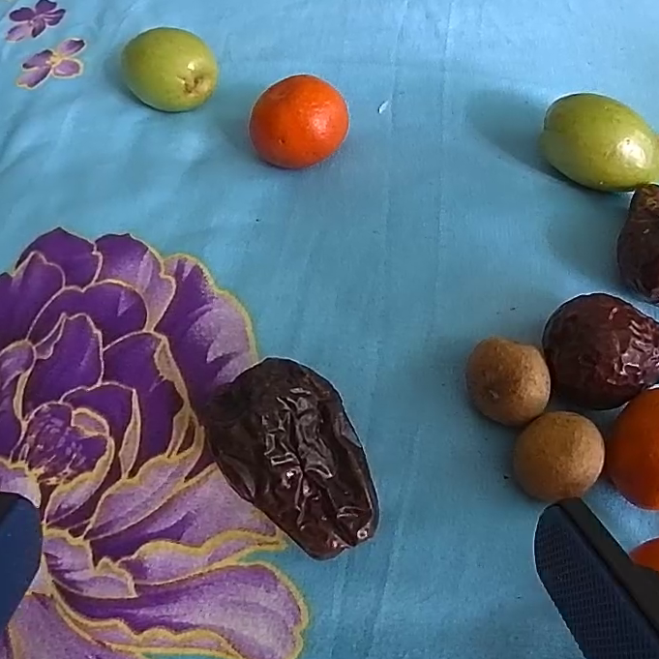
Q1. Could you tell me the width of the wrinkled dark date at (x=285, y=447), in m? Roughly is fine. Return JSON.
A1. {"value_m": 0.03}

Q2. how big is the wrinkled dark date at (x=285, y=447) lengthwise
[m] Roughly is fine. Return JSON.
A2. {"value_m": 0.05}

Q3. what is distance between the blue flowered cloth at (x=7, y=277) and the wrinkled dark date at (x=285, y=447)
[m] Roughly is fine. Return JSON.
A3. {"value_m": 0.14}

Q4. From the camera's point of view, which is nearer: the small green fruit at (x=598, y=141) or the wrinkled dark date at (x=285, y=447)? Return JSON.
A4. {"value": "wrinkled dark date"}

